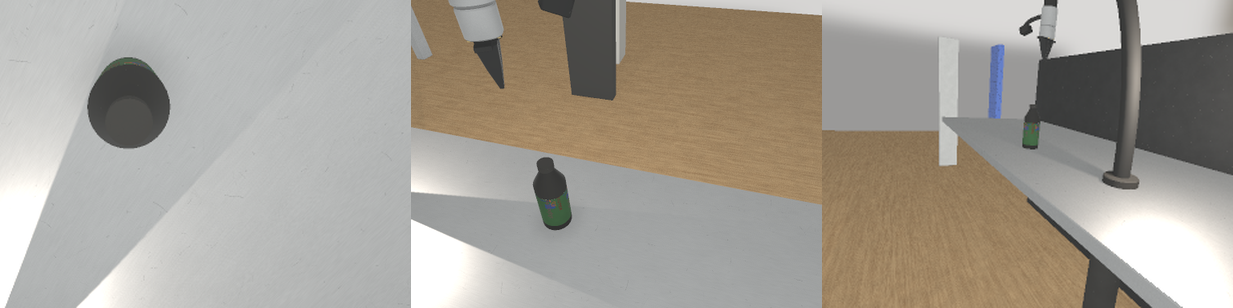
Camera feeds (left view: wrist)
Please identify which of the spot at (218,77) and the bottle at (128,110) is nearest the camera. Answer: The bottle at (128,110)
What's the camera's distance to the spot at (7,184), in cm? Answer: 40.2 cm
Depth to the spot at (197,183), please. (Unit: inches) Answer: 17.5 in
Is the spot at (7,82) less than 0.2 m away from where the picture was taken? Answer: No
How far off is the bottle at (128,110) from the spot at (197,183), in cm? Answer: 21.3 cm
